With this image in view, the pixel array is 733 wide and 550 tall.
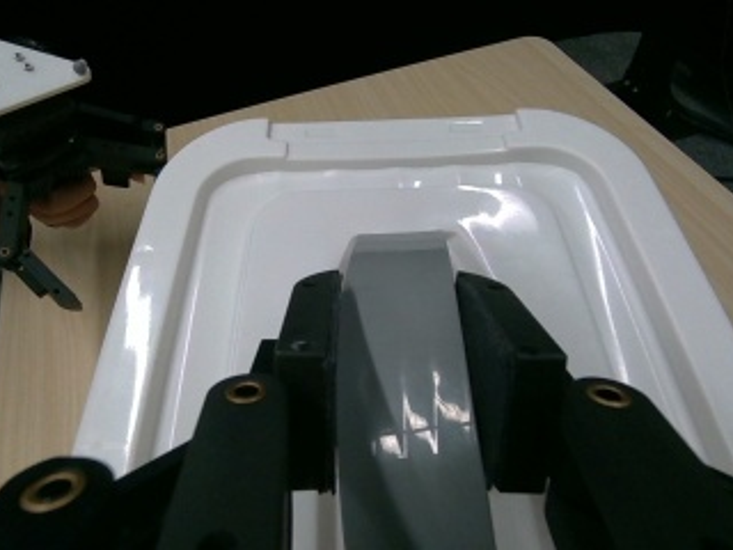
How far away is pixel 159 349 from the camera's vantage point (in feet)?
0.397

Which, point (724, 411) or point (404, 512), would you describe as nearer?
point (404, 512)

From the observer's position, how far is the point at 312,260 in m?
0.165

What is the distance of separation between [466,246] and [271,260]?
0.065 meters

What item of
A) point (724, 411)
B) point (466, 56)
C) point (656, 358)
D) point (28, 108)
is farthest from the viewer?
point (466, 56)

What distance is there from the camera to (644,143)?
1.554ft

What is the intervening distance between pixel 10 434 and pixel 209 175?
0.281 metres

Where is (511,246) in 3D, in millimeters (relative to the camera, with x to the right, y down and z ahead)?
(48, -10, 167)

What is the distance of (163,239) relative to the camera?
0.152 meters

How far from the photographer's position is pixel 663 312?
0.130m

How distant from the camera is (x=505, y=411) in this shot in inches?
2.83

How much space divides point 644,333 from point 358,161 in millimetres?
105

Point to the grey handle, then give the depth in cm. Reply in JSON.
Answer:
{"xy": [411, 344], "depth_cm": 8.5}

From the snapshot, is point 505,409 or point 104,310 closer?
point 505,409

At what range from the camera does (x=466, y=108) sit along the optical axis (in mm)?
516

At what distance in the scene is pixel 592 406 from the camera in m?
0.067

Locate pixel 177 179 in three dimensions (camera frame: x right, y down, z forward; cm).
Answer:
(-6.5, -3.3, 16.8)

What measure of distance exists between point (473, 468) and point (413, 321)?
26 millimetres
